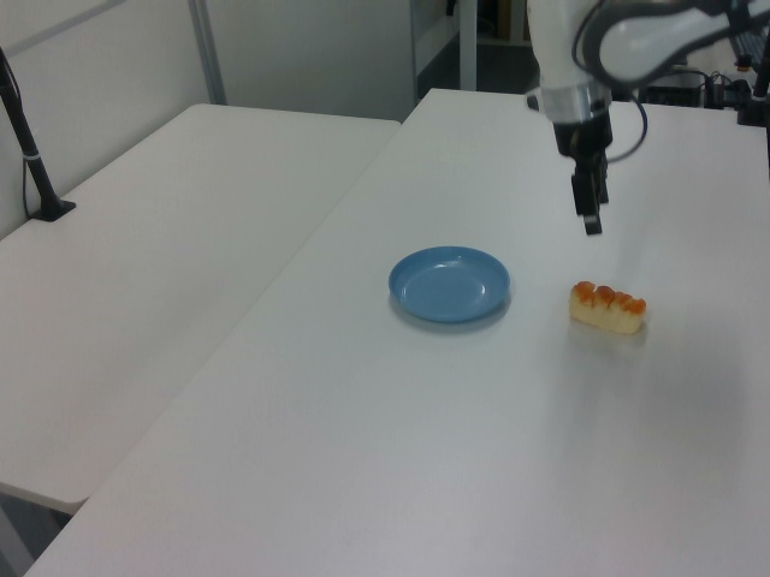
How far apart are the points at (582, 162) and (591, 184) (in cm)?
3.9
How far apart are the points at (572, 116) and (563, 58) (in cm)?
7.7
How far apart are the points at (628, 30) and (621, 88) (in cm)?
7.0
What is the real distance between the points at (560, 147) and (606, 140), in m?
0.06
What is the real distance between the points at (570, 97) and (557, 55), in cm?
5.8
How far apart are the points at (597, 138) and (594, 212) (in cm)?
9.8
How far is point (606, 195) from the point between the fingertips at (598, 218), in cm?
4.7
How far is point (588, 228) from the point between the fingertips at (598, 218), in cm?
5.8
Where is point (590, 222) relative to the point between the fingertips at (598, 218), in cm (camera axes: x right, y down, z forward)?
-2.7, 1.2, -5.3
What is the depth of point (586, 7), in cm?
90.1
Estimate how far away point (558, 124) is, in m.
1.01
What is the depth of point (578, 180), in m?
0.99
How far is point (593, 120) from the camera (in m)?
0.99
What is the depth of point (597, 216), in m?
1.03
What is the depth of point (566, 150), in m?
1.01
